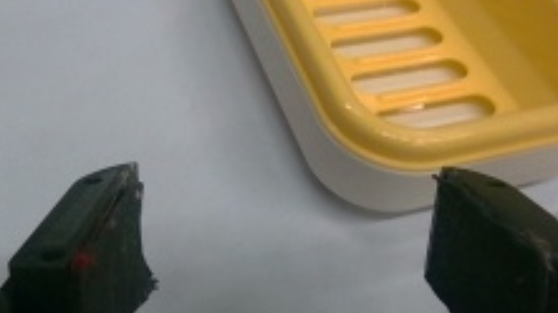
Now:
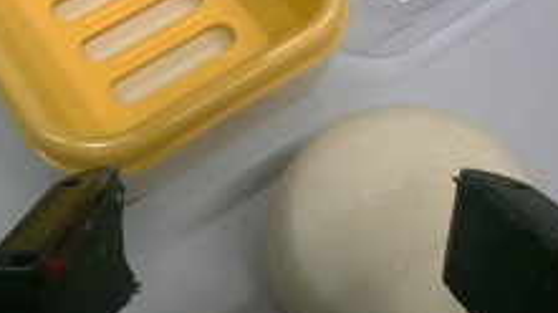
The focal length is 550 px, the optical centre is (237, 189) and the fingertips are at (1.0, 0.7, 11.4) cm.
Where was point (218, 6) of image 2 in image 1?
[480, 81]
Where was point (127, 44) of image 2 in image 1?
[392, 89]
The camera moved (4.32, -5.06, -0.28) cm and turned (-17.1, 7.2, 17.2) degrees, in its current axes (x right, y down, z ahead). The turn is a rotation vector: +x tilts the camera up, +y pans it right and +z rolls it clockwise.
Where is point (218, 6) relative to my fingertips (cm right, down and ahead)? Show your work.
In image 1: (480, 81)
Lens distortion: small
With the camera's turn undone = (480, 81) rotated by (17.1, -7.2, -17.2) degrees = (356, -160)
Shift in y = -160 − 6 = -166 px
Pixels from centre = -160 − 189 = -349 px
Depth = (focal length × move down − pixels from centre × move ahead) / shift = (550 × (-5.06) − (-349) × (-0.28)) / (-166) = (-2783 − 97.72) / (-166) = -2880.72 / (-166) = 17.4 cm
Right of the camera = (x − centre x) × depth / focal length = (218 − 237) × 17.4 / 550 = -0.6 cm
Down from the camera = (y − centre y) × depth / focal length = (6 − 189) × 17.4 / 550 = -5.8 cm
Offset = (right, down, depth) − fingertips = (-0.6, -5.8, 17.4) − (1.0, 0.7, 11.4) = (-1.6, -6.5, 6.0) cm
If I closed now, would that point be between the fingertips? no
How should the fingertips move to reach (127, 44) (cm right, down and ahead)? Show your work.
In image 1: (392, 89)
Lens distortion: small
With the camera's turn undone = (392, 89) rotated by (17.1, -7.2, -17.2) degrees = (268, -126)
Shift in y = -126 − 44 = -170 px
Pixels from centre = -126 − 189 = -315 px
Depth = (focal length × move down − pixels from centre × move ahead) / shift = (550 × (-5.06) − (-315) × (-0.28)) / (-170) = (-2783 − 88.2) / (-170) = -2871.2 / (-170) = 16.9 cm
Right of the camera = (x − centre x) × depth / focal length = (127 − 237) × 16.9 / 550 = -3.4 cm
Down from the camera = (y − centre y) × depth / focal length = (44 − 189) × 16.9 / 550 = -4.5 cm
Offset = (right, down, depth) − fingertips = (-3.4, -4.5, 16.9) − (1.0, 0.7, 11.4) = (-4.4, -5.2, 5.5) cm
If I closed now, would that point be between the fingertips? no
